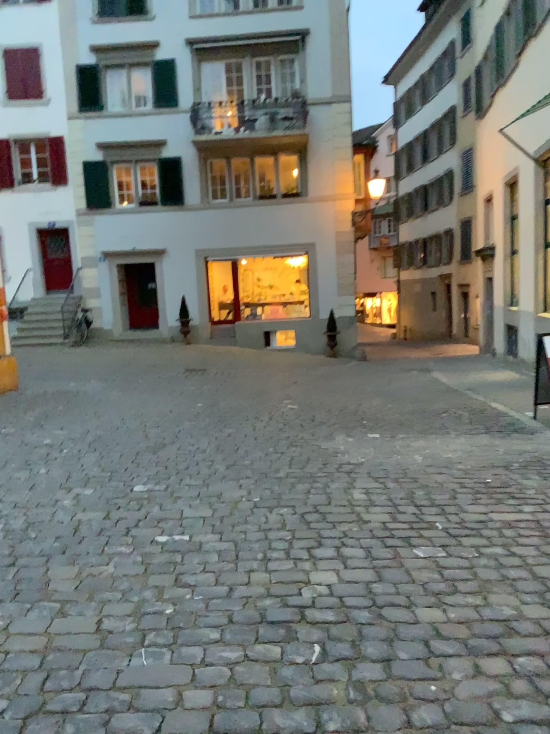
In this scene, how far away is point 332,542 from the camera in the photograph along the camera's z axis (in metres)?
3.29

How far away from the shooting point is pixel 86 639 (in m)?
2.33

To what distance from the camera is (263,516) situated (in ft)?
12.1

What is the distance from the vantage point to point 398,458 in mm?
4953

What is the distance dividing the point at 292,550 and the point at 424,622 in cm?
89

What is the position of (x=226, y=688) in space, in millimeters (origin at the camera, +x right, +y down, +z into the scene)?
(-161, 1113, 2051)

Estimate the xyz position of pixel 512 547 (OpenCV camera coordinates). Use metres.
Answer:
(1.28, 1.01, 3.24)

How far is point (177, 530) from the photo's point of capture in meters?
3.45

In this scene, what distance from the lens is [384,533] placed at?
11.2 ft

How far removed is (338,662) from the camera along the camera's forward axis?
219 cm

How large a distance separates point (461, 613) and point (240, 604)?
93cm

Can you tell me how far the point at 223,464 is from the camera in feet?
15.8

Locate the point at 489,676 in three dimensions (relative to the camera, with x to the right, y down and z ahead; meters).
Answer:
(0.75, 1.11, 2.12)

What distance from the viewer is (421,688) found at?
2047 millimetres

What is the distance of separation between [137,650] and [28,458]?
295 cm

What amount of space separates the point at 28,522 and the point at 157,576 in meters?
1.14
